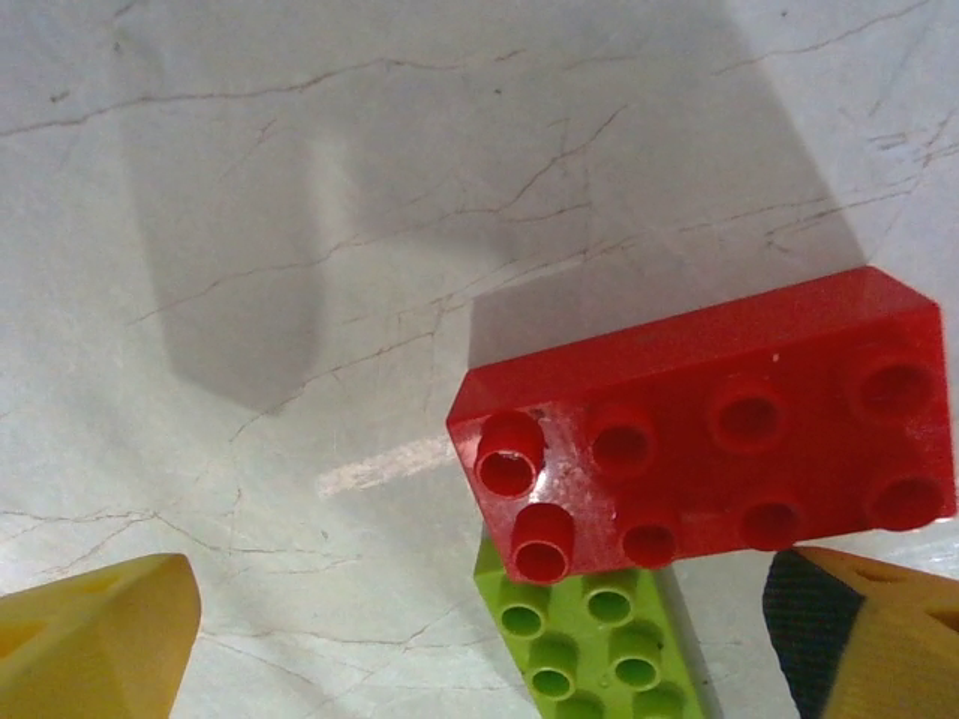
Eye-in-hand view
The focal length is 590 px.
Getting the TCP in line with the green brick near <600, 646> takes 23 mm to the right and 26 mm down.
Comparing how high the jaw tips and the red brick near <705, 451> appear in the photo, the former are lower.
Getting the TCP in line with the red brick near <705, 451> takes 30 mm to the right and 27 mm up.
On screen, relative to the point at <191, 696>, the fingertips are higher.
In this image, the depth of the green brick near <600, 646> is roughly 112 mm.
